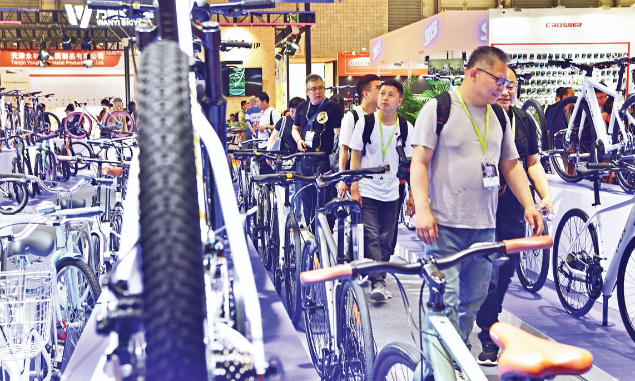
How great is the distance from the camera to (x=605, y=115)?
20.1 ft

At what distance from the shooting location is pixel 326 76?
26.7m

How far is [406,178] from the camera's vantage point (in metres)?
4.23

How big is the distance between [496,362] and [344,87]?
8.68 meters

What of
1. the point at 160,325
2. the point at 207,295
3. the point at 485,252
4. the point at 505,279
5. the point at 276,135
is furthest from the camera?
the point at 276,135

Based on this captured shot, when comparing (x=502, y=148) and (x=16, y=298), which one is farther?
(x=502, y=148)

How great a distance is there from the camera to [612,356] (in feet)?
12.0

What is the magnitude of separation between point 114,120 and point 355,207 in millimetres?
13004

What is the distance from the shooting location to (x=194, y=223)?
2.91ft

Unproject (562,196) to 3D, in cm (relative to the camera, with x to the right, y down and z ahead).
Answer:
(207, 5, 505)

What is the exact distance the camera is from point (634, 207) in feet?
12.4

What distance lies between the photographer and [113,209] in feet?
17.4

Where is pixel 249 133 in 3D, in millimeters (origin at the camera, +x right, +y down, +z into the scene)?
(-1503, -1274, 13326)

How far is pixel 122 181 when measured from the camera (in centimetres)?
539

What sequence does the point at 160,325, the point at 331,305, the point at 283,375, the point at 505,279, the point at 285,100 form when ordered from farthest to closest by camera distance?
the point at 285,100 > the point at 505,279 > the point at 331,305 > the point at 283,375 > the point at 160,325

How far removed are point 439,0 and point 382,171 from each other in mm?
23995

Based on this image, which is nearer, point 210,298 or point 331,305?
point 210,298

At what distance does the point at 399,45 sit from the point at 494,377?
12812 mm

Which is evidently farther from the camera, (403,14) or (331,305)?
(403,14)

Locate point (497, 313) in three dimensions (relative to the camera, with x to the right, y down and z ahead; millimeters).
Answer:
(1091, 746, 3615)

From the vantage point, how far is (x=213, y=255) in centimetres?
134

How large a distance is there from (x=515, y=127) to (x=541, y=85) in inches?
249

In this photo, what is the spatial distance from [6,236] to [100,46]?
24432 mm
